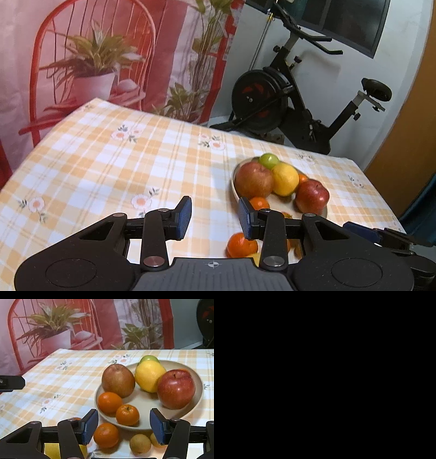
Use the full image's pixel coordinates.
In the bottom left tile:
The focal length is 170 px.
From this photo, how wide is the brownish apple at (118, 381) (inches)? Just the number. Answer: 2.5
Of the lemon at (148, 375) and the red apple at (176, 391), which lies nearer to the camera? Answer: red apple
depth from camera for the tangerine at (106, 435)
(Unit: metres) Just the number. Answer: 0.221
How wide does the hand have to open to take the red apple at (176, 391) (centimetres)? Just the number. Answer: 5.8
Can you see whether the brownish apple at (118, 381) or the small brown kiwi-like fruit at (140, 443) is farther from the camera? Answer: brownish apple
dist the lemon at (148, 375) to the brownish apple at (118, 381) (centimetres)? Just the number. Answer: 5.2
